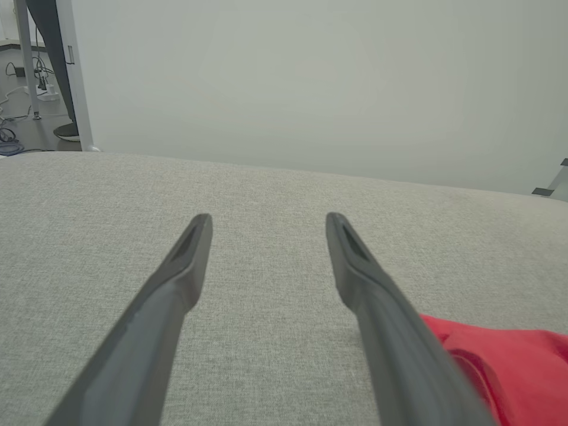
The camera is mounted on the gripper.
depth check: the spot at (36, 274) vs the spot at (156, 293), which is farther The farther one is the spot at (36, 274).
